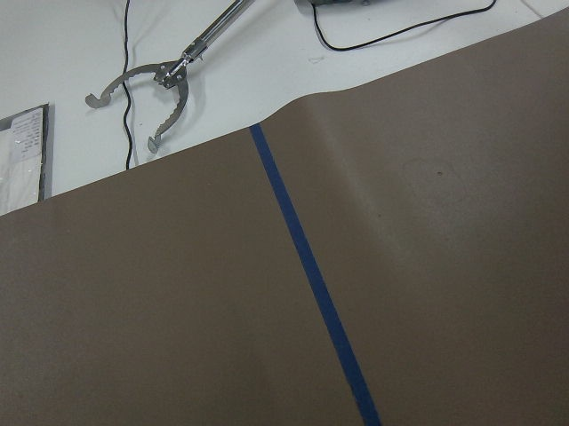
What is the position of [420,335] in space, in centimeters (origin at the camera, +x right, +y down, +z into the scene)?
(8.6, 7.7, 26.3)

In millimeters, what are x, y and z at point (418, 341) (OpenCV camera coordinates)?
(84, 80, 262)

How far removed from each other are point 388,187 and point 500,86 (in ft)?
0.47

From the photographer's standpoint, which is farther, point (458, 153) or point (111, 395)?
point (458, 153)

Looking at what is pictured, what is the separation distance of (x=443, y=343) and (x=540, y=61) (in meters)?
0.27

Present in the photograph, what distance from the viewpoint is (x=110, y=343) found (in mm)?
294

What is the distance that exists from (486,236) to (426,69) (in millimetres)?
174

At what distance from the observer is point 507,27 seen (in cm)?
53.6

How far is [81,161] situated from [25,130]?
123 millimetres

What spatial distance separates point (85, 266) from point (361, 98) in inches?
10.79

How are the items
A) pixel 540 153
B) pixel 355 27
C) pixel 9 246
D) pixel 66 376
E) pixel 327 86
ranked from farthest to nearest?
pixel 355 27, pixel 327 86, pixel 9 246, pixel 540 153, pixel 66 376

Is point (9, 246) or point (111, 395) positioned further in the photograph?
point (9, 246)

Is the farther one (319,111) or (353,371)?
(319,111)

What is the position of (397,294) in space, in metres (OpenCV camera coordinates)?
(0.076, 0.053, 0.279)

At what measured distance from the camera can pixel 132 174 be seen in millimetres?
372

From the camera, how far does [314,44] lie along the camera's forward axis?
0.57 metres

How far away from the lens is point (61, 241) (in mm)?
347

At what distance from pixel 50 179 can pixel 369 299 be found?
1.441 feet

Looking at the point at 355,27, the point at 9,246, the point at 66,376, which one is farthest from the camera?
the point at 355,27

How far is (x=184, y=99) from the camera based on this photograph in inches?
21.09

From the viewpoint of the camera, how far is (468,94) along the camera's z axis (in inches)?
14.02

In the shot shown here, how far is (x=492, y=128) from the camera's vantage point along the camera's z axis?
0.34 meters

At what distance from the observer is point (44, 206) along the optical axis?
36.9 cm
